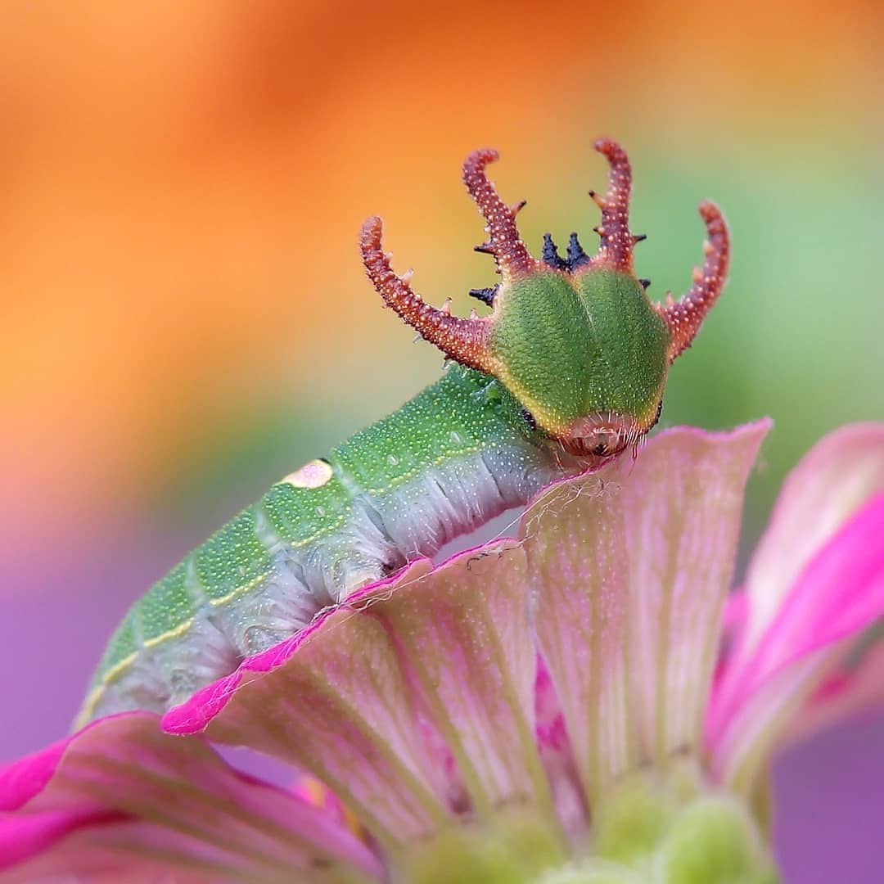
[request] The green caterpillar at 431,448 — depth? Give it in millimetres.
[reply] 57 mm or so.
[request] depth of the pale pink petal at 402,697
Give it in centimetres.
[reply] It's roughly 5.6 cm from the lens.
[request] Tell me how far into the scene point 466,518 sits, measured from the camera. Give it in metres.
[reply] Roughly 0.057 m.
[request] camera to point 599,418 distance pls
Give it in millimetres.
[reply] Roughly 52 mm.
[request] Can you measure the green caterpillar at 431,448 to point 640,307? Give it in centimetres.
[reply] About 0.9 cm.
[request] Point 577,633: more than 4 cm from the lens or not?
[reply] Yes
